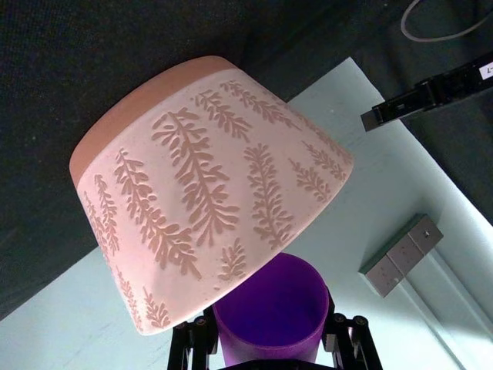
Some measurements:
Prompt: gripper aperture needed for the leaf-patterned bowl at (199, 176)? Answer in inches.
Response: 3.8 in

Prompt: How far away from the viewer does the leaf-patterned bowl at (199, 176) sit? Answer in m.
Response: 0.100 m

